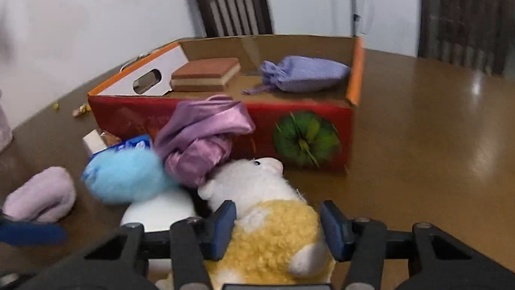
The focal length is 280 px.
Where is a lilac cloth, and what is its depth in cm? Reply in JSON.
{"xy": [194, 142], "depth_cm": 17.6}
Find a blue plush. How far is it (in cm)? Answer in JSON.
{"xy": [129, 174], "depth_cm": 17.9}
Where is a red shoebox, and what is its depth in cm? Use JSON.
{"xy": [304, 130], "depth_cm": 23.5}
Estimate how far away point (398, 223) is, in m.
0.200
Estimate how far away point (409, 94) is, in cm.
37.6
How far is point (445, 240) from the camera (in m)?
0.075
